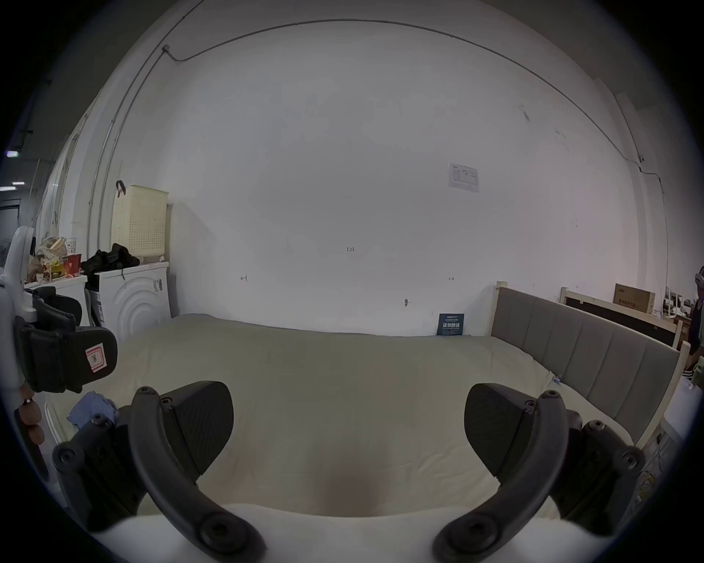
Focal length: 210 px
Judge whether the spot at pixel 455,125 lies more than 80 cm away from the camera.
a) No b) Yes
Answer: b) Yes
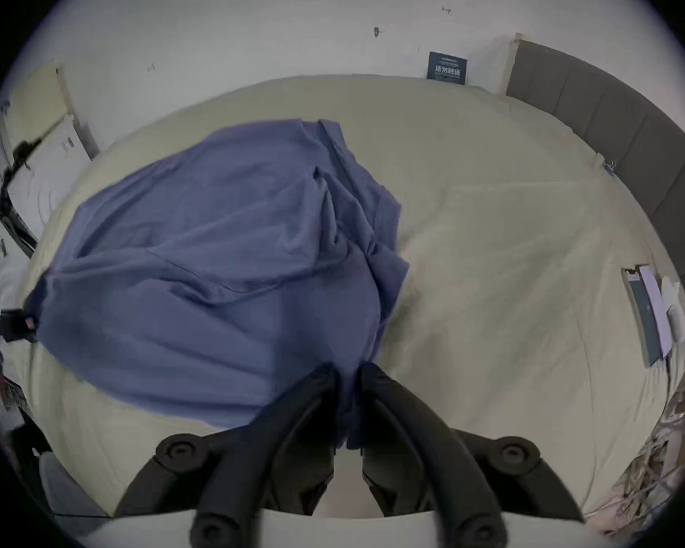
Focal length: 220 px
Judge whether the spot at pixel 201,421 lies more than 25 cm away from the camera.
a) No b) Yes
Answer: a) No
